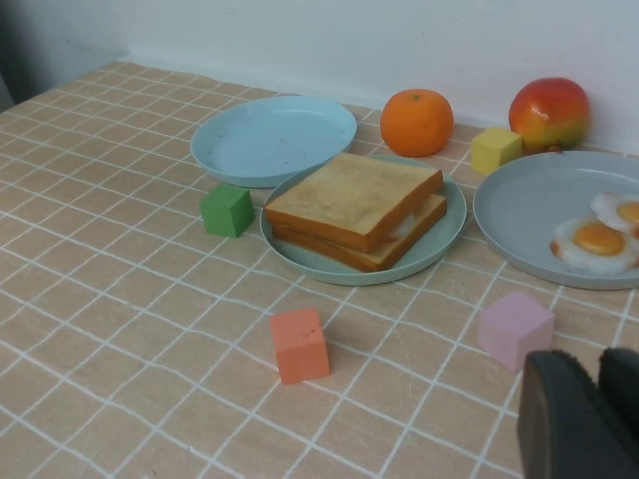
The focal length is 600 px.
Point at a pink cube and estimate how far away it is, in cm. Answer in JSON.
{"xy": [514, 328], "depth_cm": 39.6}
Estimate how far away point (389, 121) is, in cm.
63.3
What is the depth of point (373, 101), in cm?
75.4
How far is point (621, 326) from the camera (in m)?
0.43
